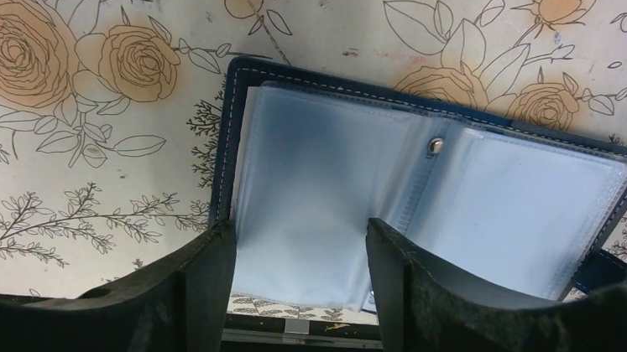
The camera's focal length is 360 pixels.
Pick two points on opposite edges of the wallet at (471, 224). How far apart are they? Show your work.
Real span ≈ 16.8 cm
Endpoints: (216, 169), (611, 255)
Apparent span = √((611 - 216)² + (255 - 169)²) = 404 px
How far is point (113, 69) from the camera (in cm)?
12.5
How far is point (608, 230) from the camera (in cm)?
15.4
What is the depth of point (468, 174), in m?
0.132
